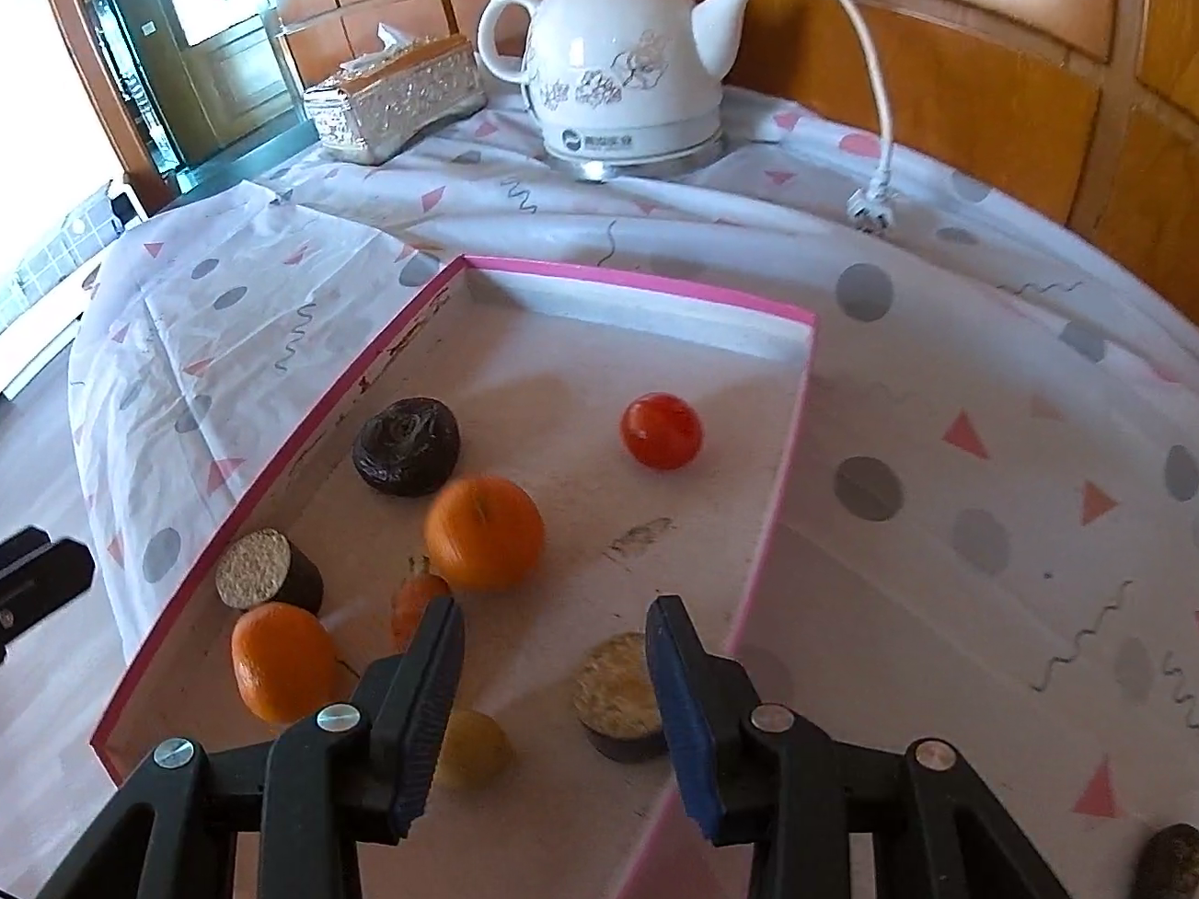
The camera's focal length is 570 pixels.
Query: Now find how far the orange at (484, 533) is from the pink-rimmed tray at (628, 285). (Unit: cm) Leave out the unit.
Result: 14.2
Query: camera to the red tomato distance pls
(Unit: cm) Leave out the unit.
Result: 20.6
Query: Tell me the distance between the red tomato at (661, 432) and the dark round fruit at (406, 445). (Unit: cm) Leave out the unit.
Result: 9.9
